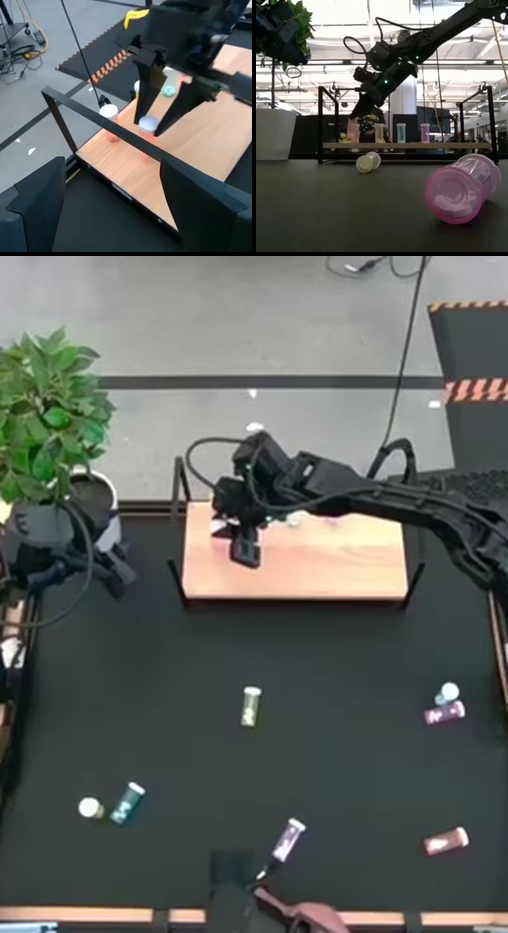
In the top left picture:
For the fingers to line up with the pink medicine bottle seen at (x=151, y=129), the hand should shift 5.6 centimetres right.
The pink medicine bottle seen at (x=151, y=129) lies at roughly 27.2 centimetres from the camera.
